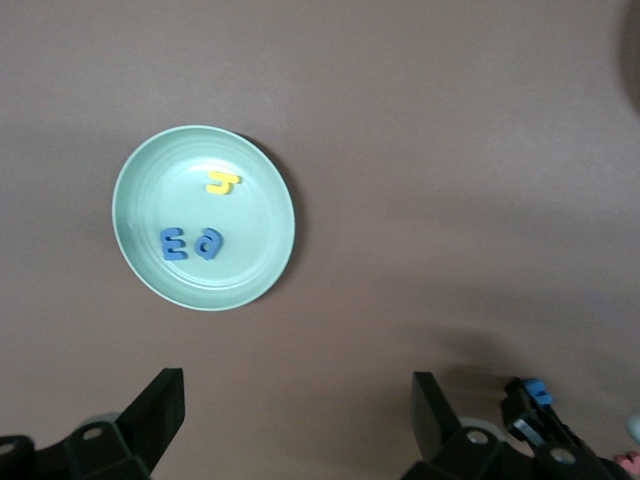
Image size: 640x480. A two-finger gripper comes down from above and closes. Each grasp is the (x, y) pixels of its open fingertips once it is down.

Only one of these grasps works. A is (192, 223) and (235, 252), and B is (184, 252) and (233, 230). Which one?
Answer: A

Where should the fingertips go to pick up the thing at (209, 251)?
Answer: [[191, 230], [228, 255]]

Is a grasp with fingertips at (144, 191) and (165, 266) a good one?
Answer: No

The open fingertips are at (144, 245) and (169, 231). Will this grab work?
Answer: No

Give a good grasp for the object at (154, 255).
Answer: [[208, 118], [209, 202]]

